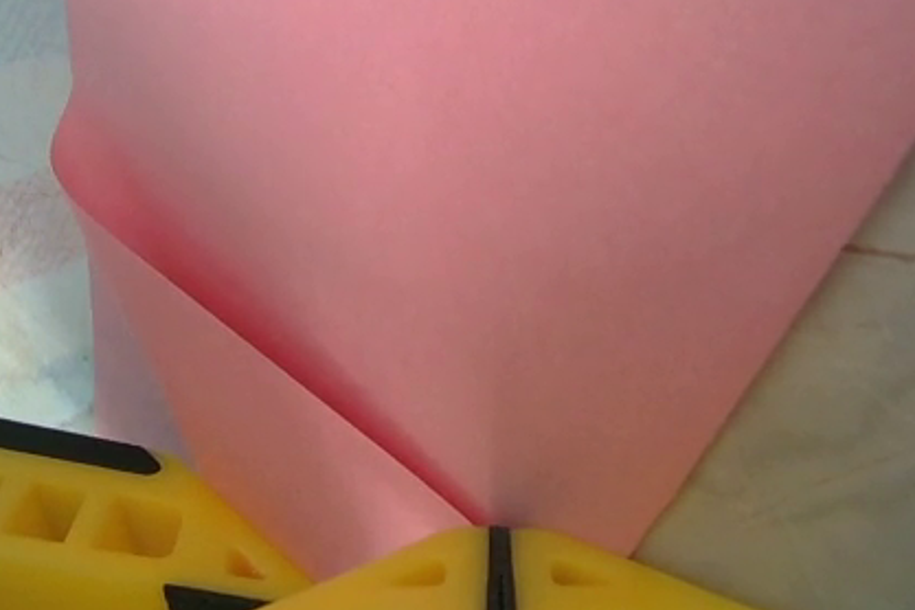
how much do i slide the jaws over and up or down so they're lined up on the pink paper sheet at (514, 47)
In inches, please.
0.0 inches to the right, 2.2 inches up
